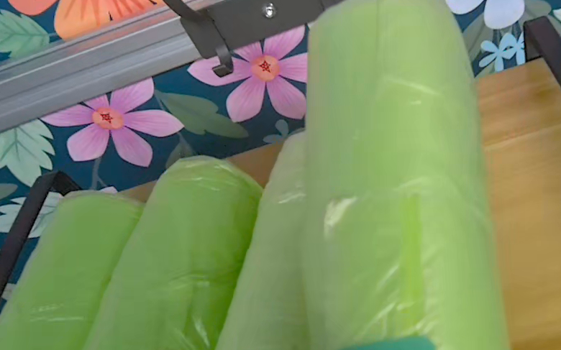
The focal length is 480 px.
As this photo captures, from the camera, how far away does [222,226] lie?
0.203 m

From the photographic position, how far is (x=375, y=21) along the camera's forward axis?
0.357 ft

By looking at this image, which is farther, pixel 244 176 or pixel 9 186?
pixel 9 186

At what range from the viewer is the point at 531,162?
202mm

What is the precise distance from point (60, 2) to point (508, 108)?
0.949 feet

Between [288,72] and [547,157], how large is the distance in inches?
9.17

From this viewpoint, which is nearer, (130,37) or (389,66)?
(389,66)

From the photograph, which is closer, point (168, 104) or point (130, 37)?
point (130, 37)

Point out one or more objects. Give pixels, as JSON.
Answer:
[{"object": "lime green roll", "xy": [398, 237]}]

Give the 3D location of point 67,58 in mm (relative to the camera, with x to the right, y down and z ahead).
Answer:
(-127, -71, 357)

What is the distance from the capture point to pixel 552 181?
19.0 centimetres

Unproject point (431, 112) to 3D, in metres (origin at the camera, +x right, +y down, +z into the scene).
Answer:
(0.031, -0.012, 0.097)

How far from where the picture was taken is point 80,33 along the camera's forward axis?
1.214ft

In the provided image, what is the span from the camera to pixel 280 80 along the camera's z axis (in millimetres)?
396

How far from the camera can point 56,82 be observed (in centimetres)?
36.6

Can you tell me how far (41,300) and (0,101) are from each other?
8.04 inches

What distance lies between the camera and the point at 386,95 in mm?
98

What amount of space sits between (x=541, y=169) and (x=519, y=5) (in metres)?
0.206
